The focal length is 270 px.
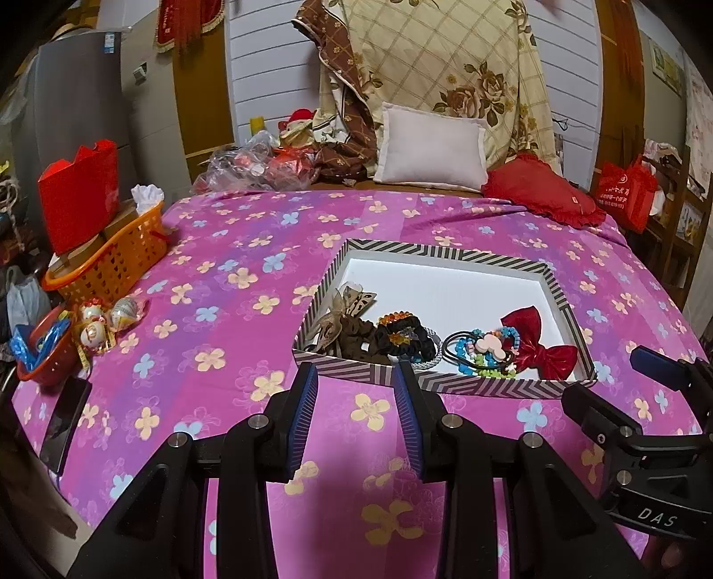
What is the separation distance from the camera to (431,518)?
15.8 centimetres

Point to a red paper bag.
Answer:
[80,192]

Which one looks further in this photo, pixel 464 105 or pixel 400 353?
pixel 464 105

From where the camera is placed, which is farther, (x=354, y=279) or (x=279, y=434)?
(x=354, y=279)

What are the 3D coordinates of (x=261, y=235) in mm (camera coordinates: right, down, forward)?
(-195, -131, 529)

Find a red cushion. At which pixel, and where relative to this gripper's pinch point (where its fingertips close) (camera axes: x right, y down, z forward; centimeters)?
(542, 192), offset (54.4, -35.0, 49.6)

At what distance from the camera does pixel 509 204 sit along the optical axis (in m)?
0.646

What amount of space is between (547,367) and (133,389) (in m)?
0.488

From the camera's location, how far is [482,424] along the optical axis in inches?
8.64

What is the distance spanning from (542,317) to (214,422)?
1.383 feet

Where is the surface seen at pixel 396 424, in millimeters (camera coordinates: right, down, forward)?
(36, 113, 228)

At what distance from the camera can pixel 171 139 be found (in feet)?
3.393

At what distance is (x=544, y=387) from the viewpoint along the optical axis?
8.33 inches

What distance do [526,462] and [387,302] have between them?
302 mm

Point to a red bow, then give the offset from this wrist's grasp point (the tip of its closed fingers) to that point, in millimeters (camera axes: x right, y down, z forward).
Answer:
(555,360), offset (219, 33, 109)

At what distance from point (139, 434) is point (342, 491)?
0.227 meters

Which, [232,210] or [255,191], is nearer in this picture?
[232,210]

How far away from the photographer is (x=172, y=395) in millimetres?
246

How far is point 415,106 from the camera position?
0.862 meters

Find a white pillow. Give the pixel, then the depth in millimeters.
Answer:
[430, 149], 825 millimeters

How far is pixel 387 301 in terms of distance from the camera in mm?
355

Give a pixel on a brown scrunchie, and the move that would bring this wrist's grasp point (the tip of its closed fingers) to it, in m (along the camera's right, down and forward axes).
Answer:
(350, 341), offset (-0.006, 0.008, 0.149)

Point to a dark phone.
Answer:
(63,423)
